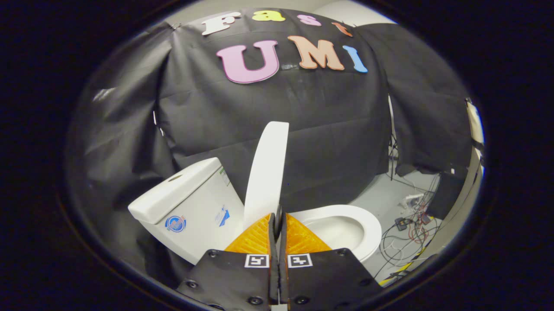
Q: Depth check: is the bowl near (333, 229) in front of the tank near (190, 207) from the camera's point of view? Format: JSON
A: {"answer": false}
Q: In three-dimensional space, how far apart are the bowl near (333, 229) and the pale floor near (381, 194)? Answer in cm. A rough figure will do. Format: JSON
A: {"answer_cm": 73}
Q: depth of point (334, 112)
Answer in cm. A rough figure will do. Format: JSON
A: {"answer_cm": 70}
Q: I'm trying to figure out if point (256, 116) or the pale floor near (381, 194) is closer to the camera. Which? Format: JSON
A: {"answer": "point (256, 116)"}
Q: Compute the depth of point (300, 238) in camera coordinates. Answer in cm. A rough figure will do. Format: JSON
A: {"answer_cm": 9}
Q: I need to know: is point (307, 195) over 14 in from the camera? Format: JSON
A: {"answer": true}
